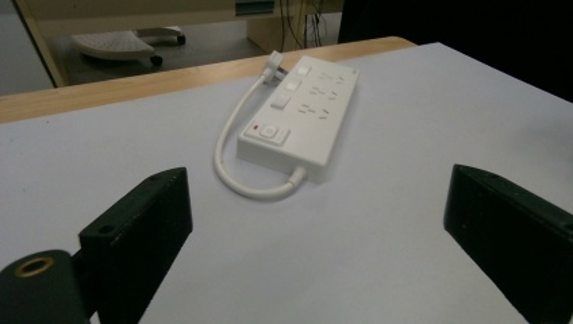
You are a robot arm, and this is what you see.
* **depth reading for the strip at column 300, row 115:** 31 centimeters
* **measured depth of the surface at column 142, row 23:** 125 centimeters
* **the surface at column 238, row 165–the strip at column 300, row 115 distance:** 9 centimeters
